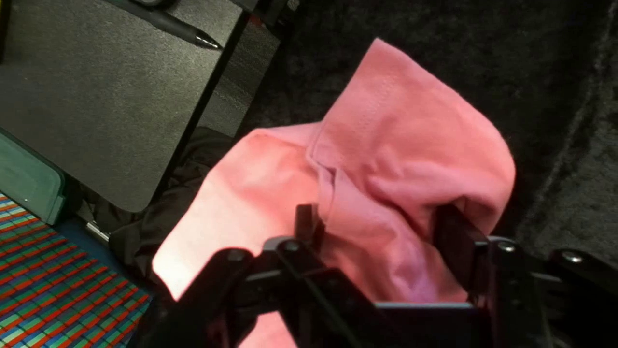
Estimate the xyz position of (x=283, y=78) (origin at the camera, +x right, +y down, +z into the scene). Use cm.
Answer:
(-1.4, -5.3, 19.0)

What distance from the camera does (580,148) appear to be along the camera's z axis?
16.7cm

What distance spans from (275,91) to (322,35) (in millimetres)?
38

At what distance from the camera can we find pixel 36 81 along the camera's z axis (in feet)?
0.885

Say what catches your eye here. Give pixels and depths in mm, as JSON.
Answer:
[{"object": "pink cloth", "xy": [358, 154], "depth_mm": 163}]

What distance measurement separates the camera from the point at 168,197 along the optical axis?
115.4 cm

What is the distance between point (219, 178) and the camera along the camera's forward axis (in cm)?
19.0

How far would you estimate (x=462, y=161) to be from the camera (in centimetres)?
15.2

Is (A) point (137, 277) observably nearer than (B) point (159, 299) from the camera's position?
No

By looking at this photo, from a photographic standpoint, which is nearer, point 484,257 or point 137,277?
point 484,257

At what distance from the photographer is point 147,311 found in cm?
24.0

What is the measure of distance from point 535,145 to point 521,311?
0.373ft

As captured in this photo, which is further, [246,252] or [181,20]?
[181,20]

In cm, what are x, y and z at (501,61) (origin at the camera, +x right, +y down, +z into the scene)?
(9.0, -5.4, 16.6)

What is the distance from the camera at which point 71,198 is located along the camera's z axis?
3.841ft

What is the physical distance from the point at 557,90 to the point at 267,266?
15.3cm

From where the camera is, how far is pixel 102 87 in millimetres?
259

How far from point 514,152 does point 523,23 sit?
0.059 m
